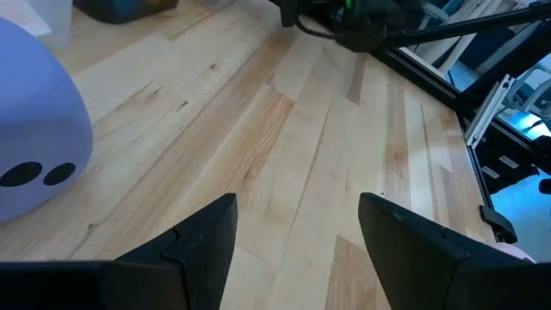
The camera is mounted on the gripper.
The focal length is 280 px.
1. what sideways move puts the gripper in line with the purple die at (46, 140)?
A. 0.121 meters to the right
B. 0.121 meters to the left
B. 0.121 meters to the left
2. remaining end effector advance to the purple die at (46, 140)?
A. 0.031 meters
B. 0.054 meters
A. 0.031 meters
